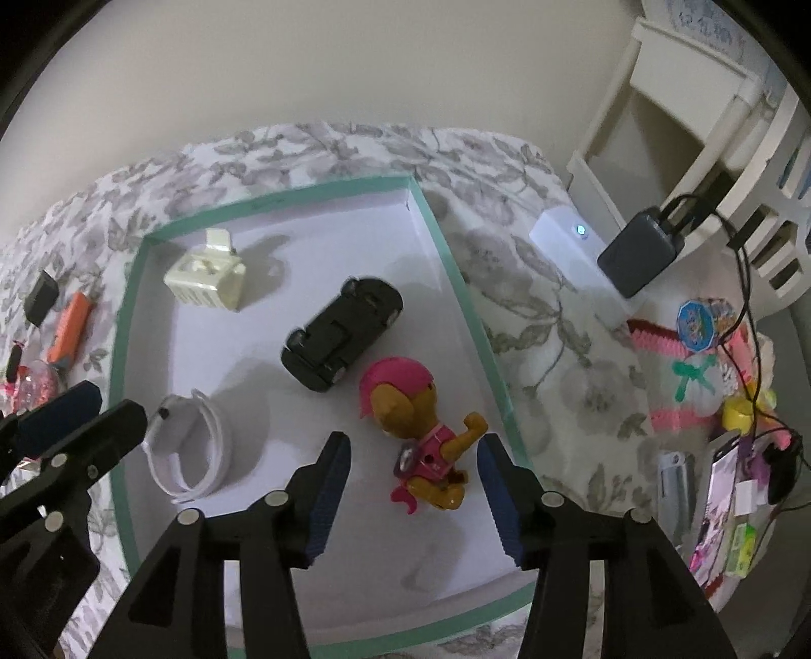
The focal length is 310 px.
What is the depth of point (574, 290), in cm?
24.0
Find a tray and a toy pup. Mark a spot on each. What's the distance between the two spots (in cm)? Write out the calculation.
Tray: at (395, 580), depth: about 13.9 cm
Toy pup: at (398, 392), depth: about 14.0 cm
Offset across the image: about 10.6 cm
Depth offset = 14.0 - 13.9 = 0.1 cm
Total distance = sqrt(offset across the image^2 + depth offset^2) = sqrt(10.6^2 + 0.1^2) = 10.6 cm
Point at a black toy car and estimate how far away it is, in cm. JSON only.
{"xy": [319, 353], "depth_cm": 15.7}
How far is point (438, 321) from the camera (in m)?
0.206
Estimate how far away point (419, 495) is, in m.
0.141
